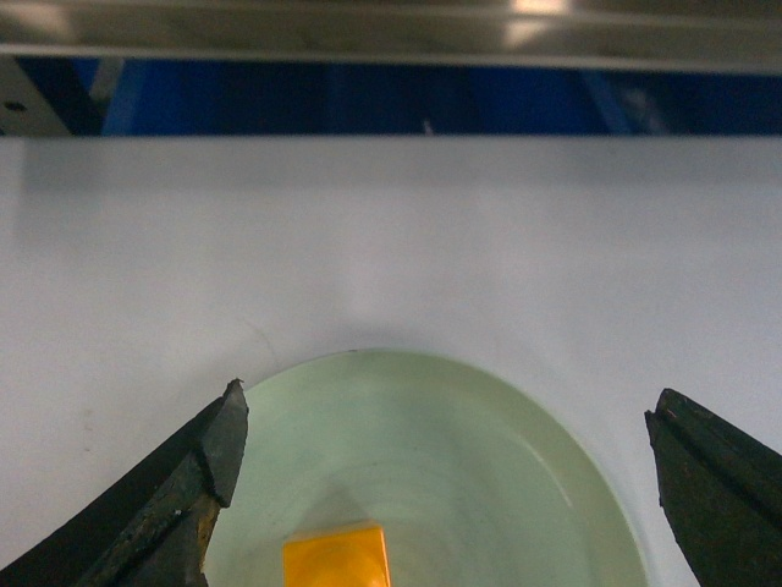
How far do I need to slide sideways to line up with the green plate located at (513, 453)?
36 mm to the right
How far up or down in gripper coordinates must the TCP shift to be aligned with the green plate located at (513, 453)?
80 mm down
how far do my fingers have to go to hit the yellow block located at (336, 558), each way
26 mm to the left; 58 mm down; 5 mm forward
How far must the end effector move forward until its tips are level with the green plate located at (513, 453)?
about 63 mm
